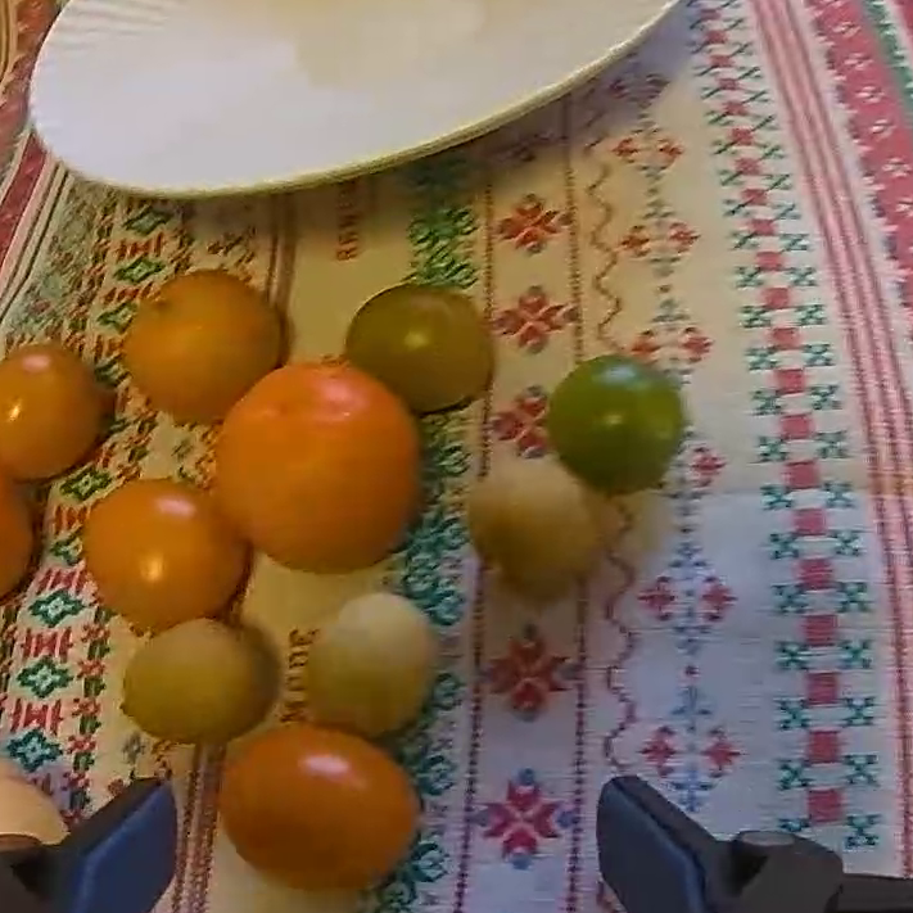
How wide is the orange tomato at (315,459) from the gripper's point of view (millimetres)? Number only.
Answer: 42
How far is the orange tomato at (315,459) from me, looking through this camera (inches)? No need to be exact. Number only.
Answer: 7
